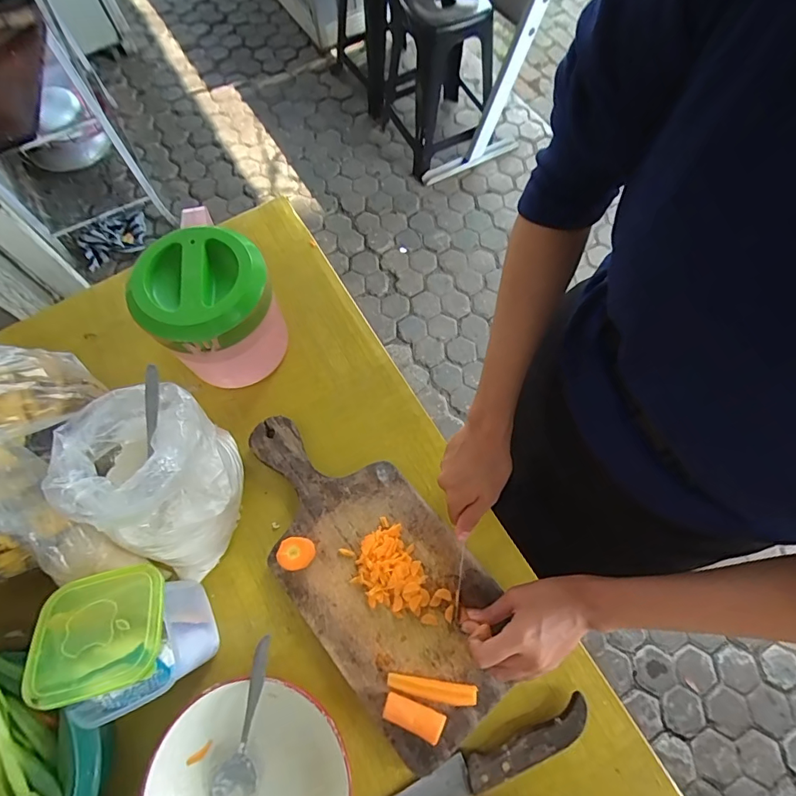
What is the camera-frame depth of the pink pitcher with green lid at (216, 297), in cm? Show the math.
Edges: (153, 242), (278, 367)
True span across the line of sight ≈ 20.2 cm
Apparent span = √((278 - 153)² + (367 - 242)²) = 177 px
Focal length ≈ 450 px
Depth = focal length × true span / apparent span = 450 × 20.2 / 177 = 51.4 cm
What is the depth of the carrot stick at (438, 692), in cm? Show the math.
Edges: (386, 683), (478, 697)
True span across the line of sight ≈ 8.6 cm
Apparent span = √((478 - 386)² + (697 - 683)²) = 93 px
Depth = focal length × true span / apparent span = 450 × 8.6 / 93 = 41.6 cm
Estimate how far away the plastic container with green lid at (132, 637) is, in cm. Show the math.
Edges: (29, 647), (219, 647)
True span across the line of sight ≈ 17.0 cm
Apparent span = 219 - 29 = 190 px
Depth = focal length × true span / apparent span = 450 × 17.0 / 190 = 40.3 cm
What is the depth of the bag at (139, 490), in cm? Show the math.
Edges: (57, 428), (235, 529)
True span across the line of sight ≈ 19.8 cm
Apparent span = √((235 - 57)² + (529 - 428)²) = 205 px
Depth = focal length × true span / apparent span = 450 × 19.8 / 205 = 43.5 cm
